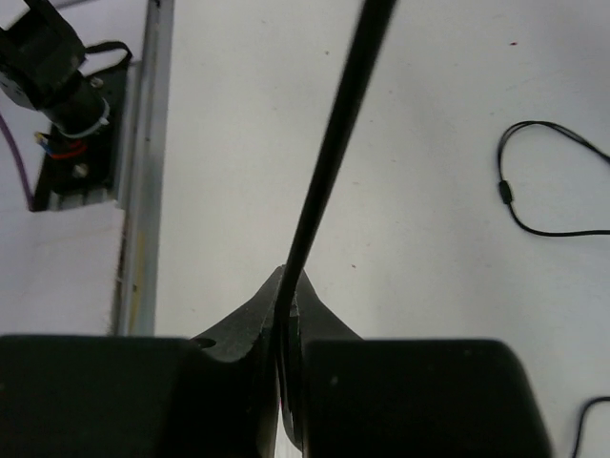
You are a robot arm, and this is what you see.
Point (270, 144) lies at roughly 405mm from the camera.
From the lens, point (467, 91) is about 394mm away.
From the lens, point (417, 128) is about 382mm away.
distance from the metal rail seen at (143, 172) to point (417, 128) is roughly 307mm
Comparing how far point (213, 77) and point (346, 226) are from the camera, the farther is point (213, 77).
The range from the camera to the metal rail seen at (143, 172) is 426mm.
